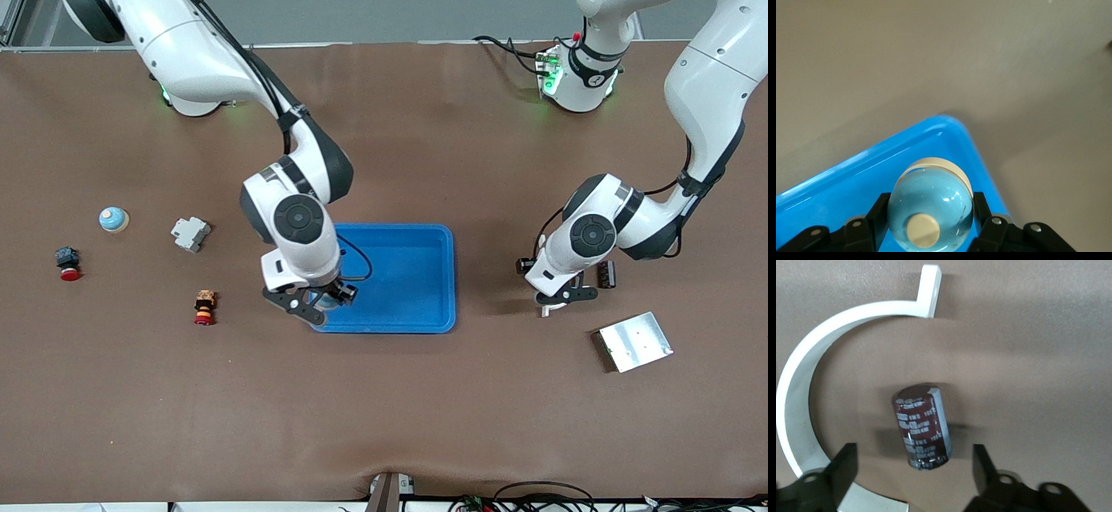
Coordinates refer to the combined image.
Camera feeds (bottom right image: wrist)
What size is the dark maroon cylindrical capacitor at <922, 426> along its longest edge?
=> around 5.2cm
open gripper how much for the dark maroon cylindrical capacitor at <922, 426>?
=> around 2.9cm
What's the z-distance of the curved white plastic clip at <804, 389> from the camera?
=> around 15.4cm
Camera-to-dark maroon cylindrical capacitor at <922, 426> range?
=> around 13.3cm
